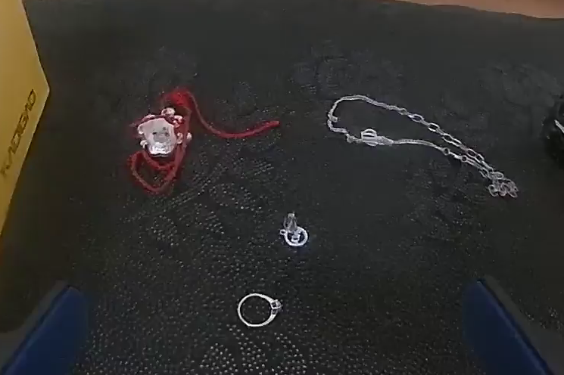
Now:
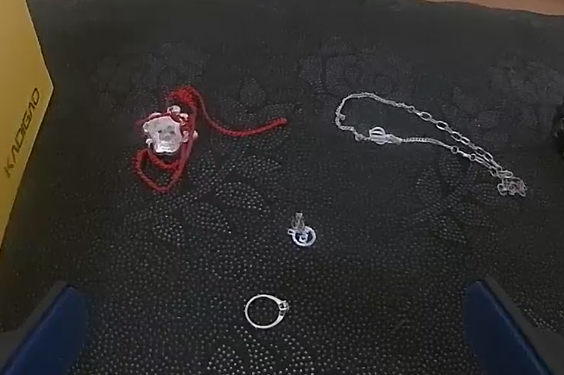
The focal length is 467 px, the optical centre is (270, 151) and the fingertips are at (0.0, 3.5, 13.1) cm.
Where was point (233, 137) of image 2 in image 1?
[226, 139]
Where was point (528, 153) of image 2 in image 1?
[518, 155]
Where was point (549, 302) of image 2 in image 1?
[541, 302]
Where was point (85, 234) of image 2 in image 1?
[84, 236]
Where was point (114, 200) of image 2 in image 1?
[109, 202]
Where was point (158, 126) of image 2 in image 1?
[153, 128]
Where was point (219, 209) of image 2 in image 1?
[212, 209]
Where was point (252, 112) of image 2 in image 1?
[245, 114]
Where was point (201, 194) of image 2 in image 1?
[195, 195]
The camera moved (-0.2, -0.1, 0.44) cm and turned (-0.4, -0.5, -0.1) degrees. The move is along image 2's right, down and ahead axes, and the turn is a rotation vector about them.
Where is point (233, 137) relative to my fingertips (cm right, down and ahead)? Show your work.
Match in image 1: (226, 139)
Lens distortion: small
Corrected for the turn = (226, 139) rotated by (0.4, 0.5, 0.1) degrees = (230, 136)
Disparity in x = 230 − 233 = -3 px, too small to triangulate
Estimated depth ≈ 30.8 cm
Right of the camera = (x − centre x) × depth ÷ focal length = (233 − 270) × 30.8 ÷ 467 = -2.4 cm
Down from the camera = (y − centre y) × depth ÷ focal length = (137 − 151) × 30.8 ÷ 467 = -0.9 cm
From the fingertips = (right, down, depth) − fingertips = (-2.4, -0.9, 30.8) − (0.0, 3.5, 13.1) = (-2.4, -4.4, 17.7) cm
If I closed now, would that point be between the fingertips? no
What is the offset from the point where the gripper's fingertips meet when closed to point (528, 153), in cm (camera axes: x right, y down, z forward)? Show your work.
Match in image 1: (518, 155)
Lens distortion: too large to triangulate
Estimated depth ≈ 30.7 cm
Right of the camera ≈ 19.0 cm
Down from the camera ≈ 0.2 cm
From the fingertips = (right, down, depth) − fingertips = (19.0, 0.2, 30.7) − (0.0, 3.5, 13.1) = (19.0, -3.3, 17.6) cm
If I closed now, would that point be between the fingertips? no
